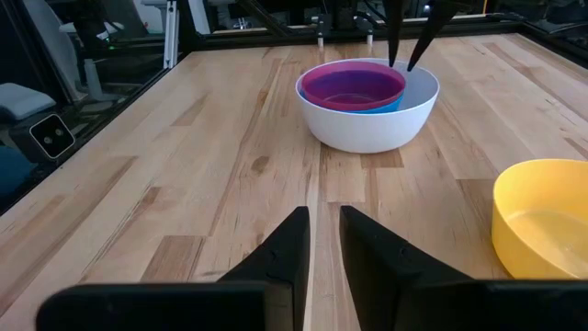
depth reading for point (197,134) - 40 centimeters
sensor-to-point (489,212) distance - 26 centimeters
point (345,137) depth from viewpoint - 31 centimeters
